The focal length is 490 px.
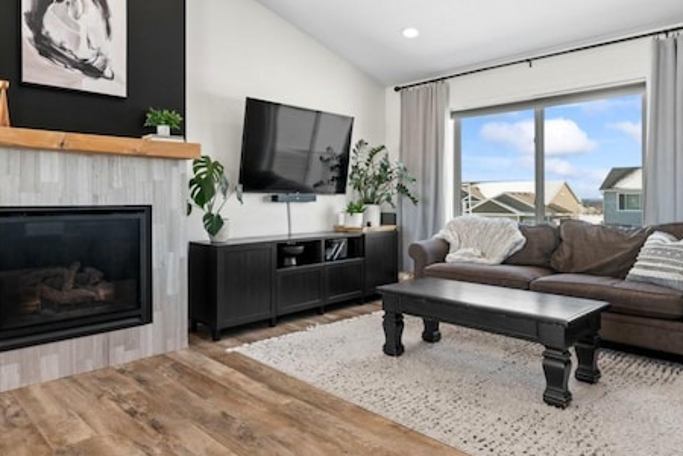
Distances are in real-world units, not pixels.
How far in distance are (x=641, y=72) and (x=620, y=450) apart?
3.26 meters

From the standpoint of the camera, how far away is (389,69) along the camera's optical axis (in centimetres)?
546

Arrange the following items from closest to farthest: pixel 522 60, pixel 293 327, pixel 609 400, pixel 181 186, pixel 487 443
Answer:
pixel 487 443 < pixel 609 400 < pixel 181 186 < pixel 293 327 < pixel 522 60

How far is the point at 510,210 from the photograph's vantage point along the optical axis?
525 cm

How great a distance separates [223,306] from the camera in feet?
12.0

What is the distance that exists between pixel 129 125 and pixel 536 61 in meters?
3.76

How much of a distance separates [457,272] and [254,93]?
2397 millimetres

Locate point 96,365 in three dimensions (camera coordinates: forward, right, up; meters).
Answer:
(2.95, -1.51, -0.85)

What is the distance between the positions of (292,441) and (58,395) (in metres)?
1.34

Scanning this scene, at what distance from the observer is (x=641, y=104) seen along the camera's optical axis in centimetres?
439

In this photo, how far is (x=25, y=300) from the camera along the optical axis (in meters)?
2.69

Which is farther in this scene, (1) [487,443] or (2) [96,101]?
(2) [96,101]

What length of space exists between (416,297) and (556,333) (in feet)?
2.62

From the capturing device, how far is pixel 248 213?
4.46 meters

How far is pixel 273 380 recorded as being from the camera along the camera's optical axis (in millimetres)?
2863

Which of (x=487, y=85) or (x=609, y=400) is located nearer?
(x=609, y=400)

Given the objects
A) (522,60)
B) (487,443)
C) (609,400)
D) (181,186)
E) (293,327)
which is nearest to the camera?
(487,443)

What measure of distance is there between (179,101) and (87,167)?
92 cm

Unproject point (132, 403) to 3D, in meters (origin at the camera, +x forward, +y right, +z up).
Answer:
(2.48, -1.07, -0.90)

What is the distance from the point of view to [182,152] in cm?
322

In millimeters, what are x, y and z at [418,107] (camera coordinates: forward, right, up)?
(5561, 833, 1352)

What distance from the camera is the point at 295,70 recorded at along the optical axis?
4836mm

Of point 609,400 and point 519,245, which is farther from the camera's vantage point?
point 519,245
